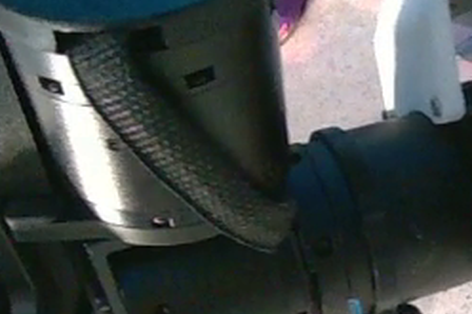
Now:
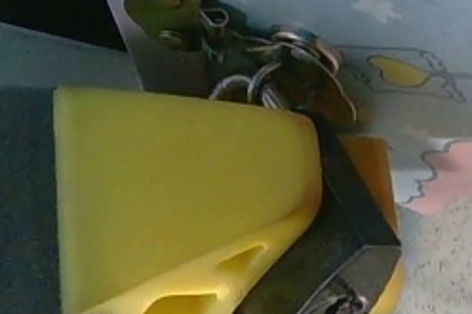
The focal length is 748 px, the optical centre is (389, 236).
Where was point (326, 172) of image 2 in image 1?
moved
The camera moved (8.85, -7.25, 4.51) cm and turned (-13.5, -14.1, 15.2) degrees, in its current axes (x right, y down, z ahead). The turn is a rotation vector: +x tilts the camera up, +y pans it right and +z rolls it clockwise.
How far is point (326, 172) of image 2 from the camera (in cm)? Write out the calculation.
Same point in image 1: it moved, so can't triangulate
Depth ≈ 10.5 cm
